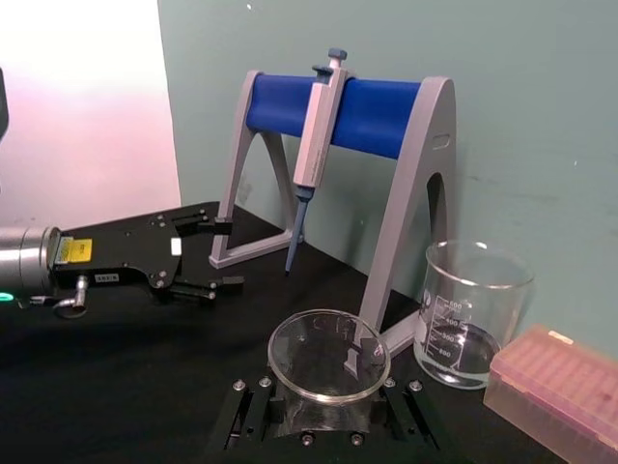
### depth of the flask at (328, 352)
Answer in cm. No need to be exact. Reply in plain English.
Close to 17 cm.

### Let me know whether the point at (235, 99) is farther from the camera than 100 cm. Yes or no?
No

### How far does the camera sit from the point at (555, 101), in cm? No need to be exact. Reply in plain English.
33 cm or so.

